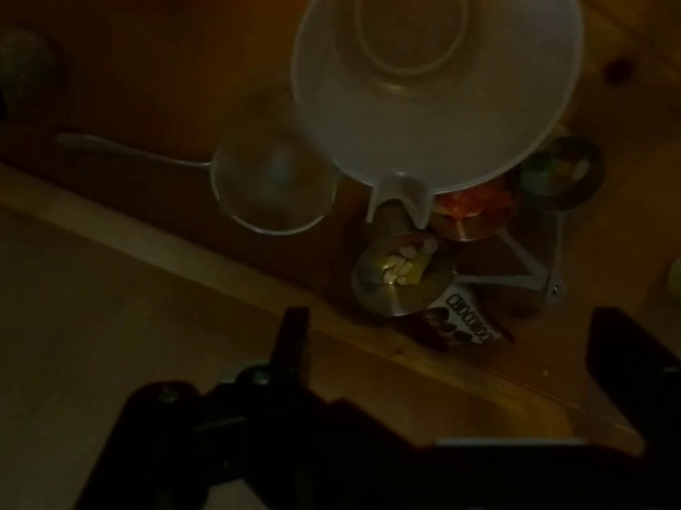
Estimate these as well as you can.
**Question:** From this vantage point, how far off is the printed snack wrapper seen at x=467, y=321? Reply in plain English.
**Answer:** It's about 46.8 cm away.

**Question:** Need to know if point x=347, y=321 is further from the camera than point x=403, y=102. Answer yes or no.
**Answer:** yes

**Question:** Camera-to-point x=251, y=159 range? Reply in plain English.
**Answer:** The camera is 40.7 cm from point x=251, y=159.

**Question:** Depth estimate for point x=111, y=283, please. Reply in plain English.
**Answer:** Roughly 38.1 cm from the viewpoint.

**Question:** Need the farther of point x=570, y=27 and point x=524, y=279 from the camera. Reply in plain English.
**Answer:** point x=524, y=279

